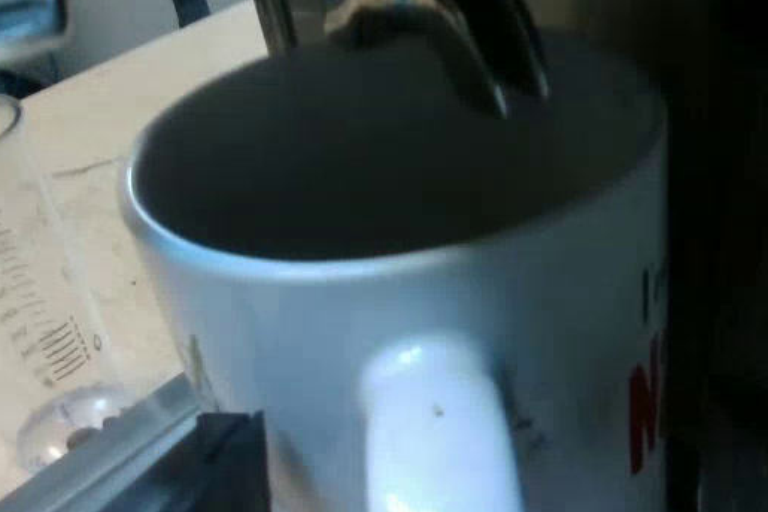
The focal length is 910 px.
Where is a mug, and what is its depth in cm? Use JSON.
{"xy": [291, 329], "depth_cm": 11.2}
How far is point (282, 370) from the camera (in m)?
0.116
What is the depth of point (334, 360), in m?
0.114
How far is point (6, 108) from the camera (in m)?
0.257
